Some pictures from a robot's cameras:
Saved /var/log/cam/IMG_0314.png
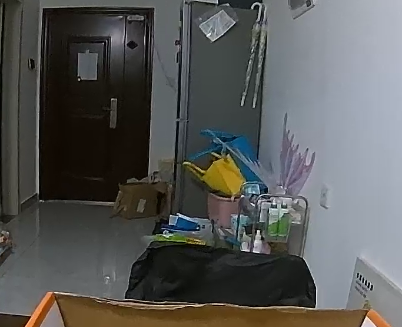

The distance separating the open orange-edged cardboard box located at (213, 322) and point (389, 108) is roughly 4 ft.
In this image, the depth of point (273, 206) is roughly 6 ft.
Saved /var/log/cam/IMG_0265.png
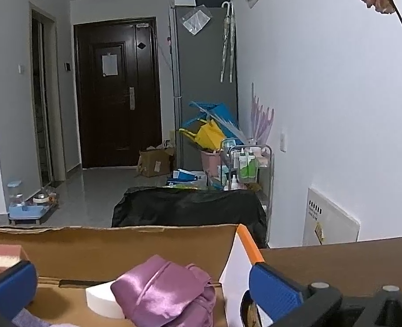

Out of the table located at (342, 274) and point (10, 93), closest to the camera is the table located at (342, 274).
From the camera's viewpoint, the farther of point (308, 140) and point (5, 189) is point (5, 189).
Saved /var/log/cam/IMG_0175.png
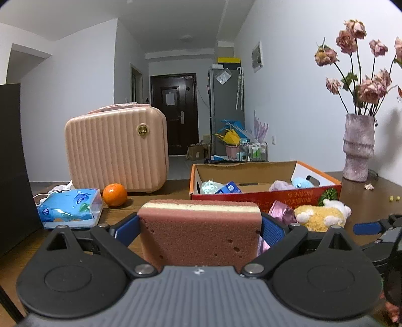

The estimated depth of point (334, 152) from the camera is 3 ft.
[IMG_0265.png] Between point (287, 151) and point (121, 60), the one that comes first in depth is point (287, 151).
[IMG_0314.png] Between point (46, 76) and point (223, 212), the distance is 9 ft.
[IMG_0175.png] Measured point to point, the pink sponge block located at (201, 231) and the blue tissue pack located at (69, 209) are 1 ft apart.
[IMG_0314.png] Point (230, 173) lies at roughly 9 ft from the camera.
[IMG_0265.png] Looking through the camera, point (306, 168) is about 5 ft away.
